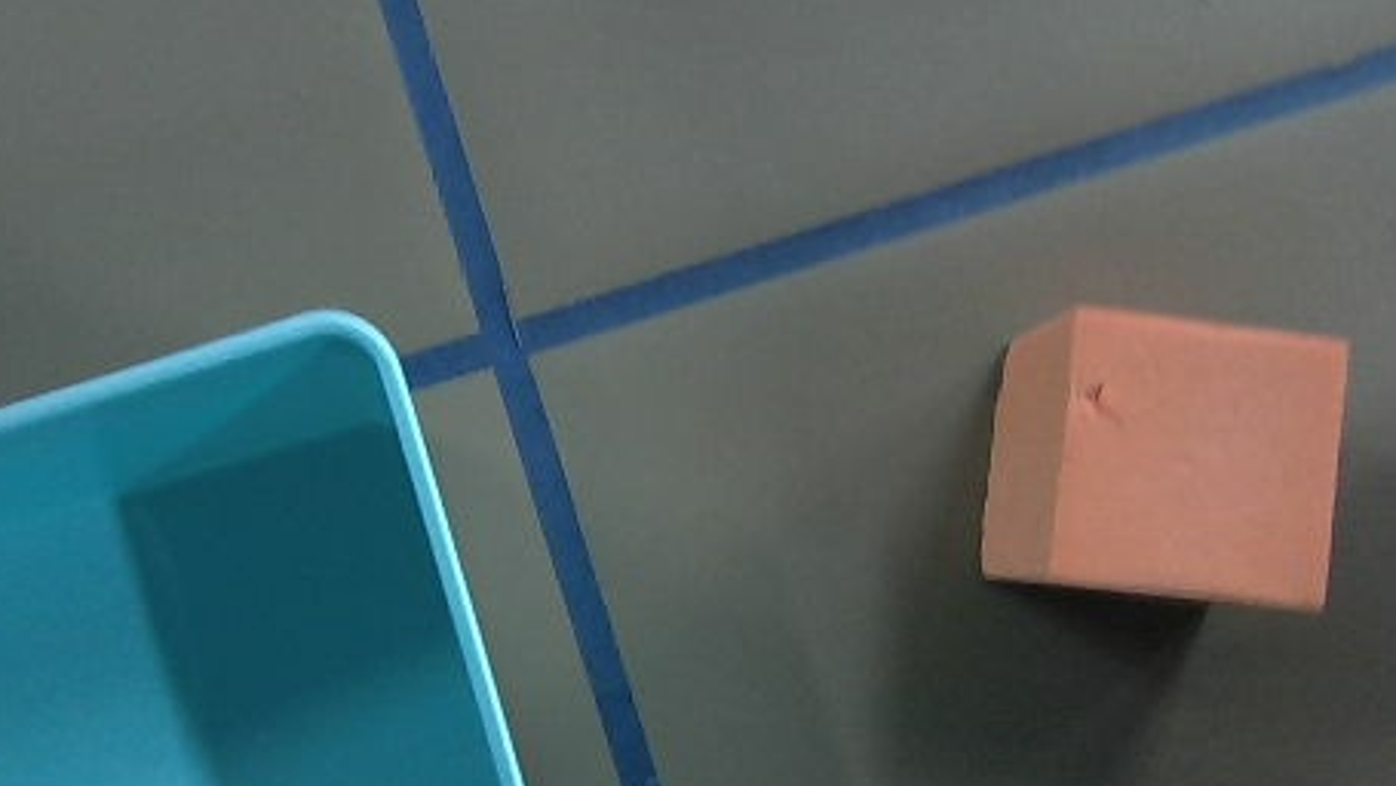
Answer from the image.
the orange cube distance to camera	32.1 centimeters.
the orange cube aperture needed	7.7 centimeters.
